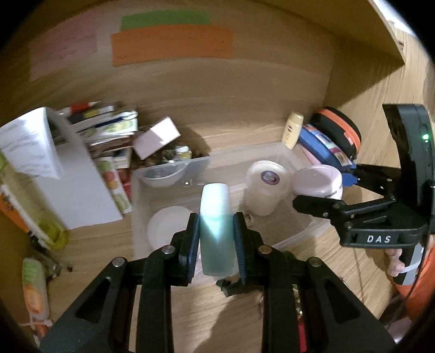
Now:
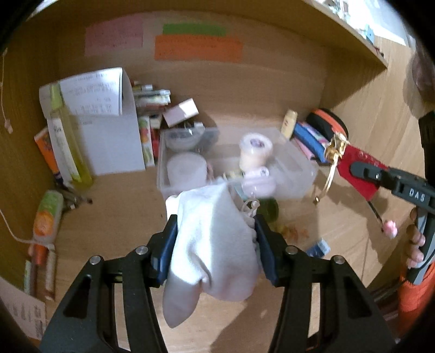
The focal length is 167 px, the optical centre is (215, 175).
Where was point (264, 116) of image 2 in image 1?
[263, 123]
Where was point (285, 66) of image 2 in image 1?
[286, 59]
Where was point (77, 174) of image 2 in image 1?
[47, 238]
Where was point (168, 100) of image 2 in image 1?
[135, 127]
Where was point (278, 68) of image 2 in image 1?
[278, 62]
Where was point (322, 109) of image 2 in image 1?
[330, 109]
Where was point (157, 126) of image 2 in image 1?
[126, 166]
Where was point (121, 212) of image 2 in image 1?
hidden
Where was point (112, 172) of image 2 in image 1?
[86, 224]
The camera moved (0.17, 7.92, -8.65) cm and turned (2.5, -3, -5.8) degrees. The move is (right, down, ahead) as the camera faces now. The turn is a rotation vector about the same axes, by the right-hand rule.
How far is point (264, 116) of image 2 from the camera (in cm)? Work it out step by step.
Match in image 1: (263, 123)
Lens distortion: too large to triangulate
Depth ≈ 46.4 cm
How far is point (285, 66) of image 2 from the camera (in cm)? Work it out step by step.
Match in image 1: (286, 59)
Lens distortion: too large to triangulate
Depth ≈ 36.5 cm
